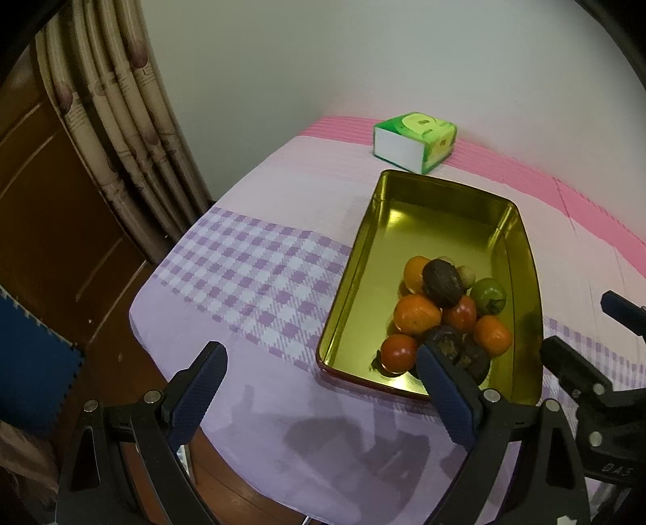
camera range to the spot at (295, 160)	39.2 cm
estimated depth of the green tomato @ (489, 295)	18.1 cm
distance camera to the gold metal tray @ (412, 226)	27.3 cm
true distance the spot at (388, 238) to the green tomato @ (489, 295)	12.5 cm
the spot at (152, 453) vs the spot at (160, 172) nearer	The spot at (152, 453)
